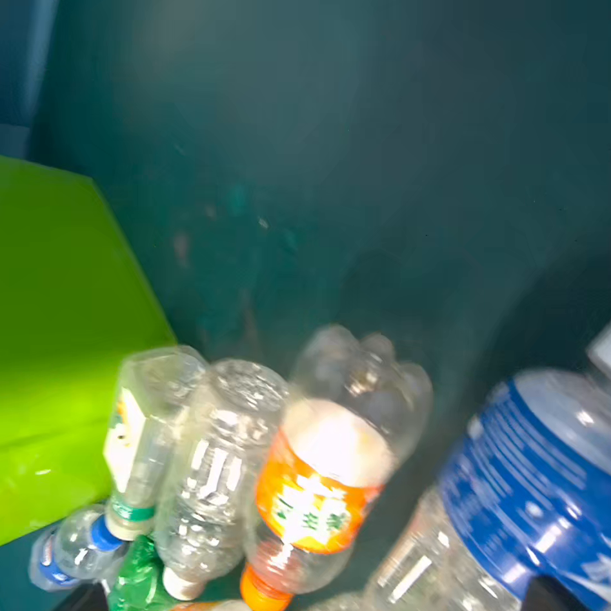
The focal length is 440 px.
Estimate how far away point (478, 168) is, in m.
0.185
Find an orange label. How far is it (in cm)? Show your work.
Location: (313, 511)
Opposite edges: (261, 473), (360, 528)
Size in pixels = √((360 - 261)² + (528 - 473)²) = 113 px
Real size ≈ 5.1 cm
Depth = focal length · real size / size in pixels = 440 · 5.1 / 113 = 19.9 cm
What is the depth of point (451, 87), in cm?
18.9
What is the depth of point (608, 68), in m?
0.154
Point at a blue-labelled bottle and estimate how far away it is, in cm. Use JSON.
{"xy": [562, 495], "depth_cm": 12.2}
